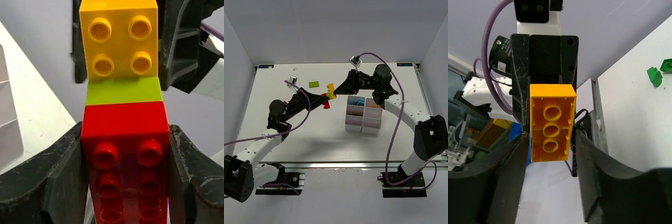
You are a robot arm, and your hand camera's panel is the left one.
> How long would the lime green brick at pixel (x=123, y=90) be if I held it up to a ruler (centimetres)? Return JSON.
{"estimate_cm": 3.1}
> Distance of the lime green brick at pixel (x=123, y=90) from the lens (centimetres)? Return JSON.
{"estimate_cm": 13.9}
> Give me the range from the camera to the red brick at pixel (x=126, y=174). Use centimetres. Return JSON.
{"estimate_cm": 12.9}
